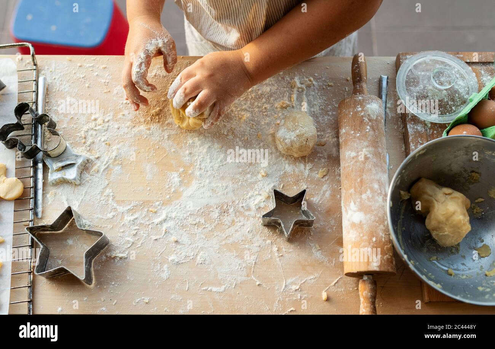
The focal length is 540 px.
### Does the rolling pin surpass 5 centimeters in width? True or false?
True.

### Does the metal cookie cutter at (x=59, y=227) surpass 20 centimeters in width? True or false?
False.

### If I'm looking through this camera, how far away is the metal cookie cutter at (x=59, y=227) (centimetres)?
79.9 centimeters.

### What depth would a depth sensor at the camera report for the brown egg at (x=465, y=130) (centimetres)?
79.4 centimeters.

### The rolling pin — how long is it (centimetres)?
36.8 centimeters.

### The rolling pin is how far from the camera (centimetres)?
77.3 centimeters.

